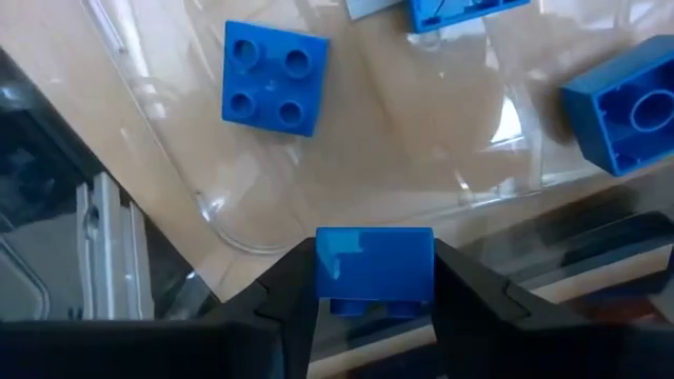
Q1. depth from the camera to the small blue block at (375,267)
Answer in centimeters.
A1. about 9.0 cm

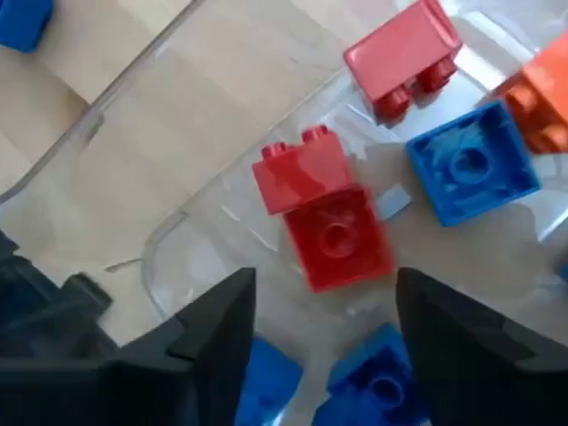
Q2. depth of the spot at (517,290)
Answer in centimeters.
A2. about 14.8 cm

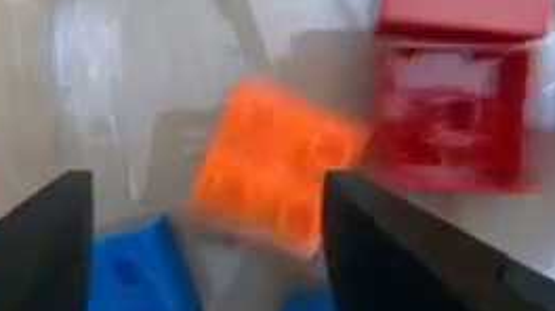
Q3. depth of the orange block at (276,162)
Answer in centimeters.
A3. about 16.1 cm

